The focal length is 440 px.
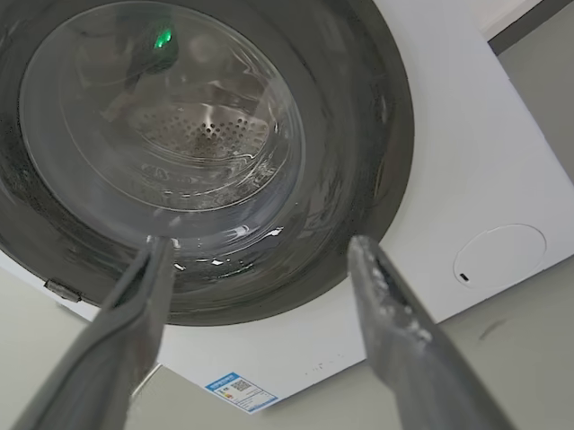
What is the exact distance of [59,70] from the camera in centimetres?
42.4

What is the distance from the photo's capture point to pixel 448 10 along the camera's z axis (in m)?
0.401

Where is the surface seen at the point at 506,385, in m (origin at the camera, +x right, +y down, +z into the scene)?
(0.276, 0.216, 0.568)

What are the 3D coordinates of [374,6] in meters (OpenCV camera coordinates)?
(0.065, -0.158, 0.342)

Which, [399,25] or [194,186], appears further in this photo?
[194,186]

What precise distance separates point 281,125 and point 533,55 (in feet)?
2.464

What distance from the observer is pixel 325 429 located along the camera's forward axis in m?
0.709

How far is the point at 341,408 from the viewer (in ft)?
2.339

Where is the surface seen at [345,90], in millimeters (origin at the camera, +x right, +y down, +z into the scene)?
(50, -109, 391)

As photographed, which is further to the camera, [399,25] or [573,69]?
[573,69]

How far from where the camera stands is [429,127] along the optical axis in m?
0.467

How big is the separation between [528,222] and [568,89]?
1.375 feet

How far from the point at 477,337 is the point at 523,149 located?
287mm

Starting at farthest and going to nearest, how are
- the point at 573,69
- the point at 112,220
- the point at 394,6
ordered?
the point at 573,69 > the point at 112,220 > the point at 394,6

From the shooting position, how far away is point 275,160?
1.655 ft

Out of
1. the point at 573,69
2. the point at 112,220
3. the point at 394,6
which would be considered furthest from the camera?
the point at 573,69

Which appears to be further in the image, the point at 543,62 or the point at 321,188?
the point at 543,62

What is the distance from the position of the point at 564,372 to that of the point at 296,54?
0.481 metres

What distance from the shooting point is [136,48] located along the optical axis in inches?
16.90

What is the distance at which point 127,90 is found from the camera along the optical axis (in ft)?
1.523

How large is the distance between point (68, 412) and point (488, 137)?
1.620ft

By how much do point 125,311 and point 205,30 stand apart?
1.238 ft

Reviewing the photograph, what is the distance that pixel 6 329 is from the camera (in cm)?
125.1
